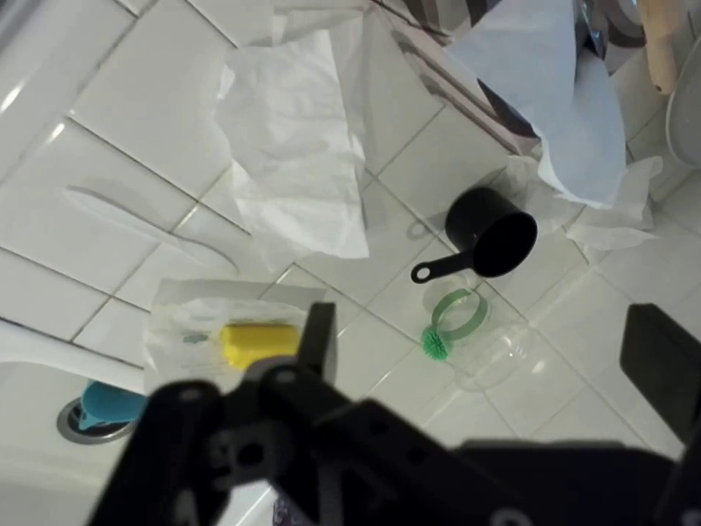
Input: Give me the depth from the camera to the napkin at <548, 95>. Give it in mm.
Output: Somewhere near 319 millimeters.
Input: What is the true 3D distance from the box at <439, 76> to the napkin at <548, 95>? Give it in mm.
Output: 125 millimeters
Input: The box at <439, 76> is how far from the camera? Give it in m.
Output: Close to 0.424 meters.
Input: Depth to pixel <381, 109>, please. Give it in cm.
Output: I'd estimate 45.5 centimeters.
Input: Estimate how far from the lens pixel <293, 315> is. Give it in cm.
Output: Looks like 53.1 centimeters.
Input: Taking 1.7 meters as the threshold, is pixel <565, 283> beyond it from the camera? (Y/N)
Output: N
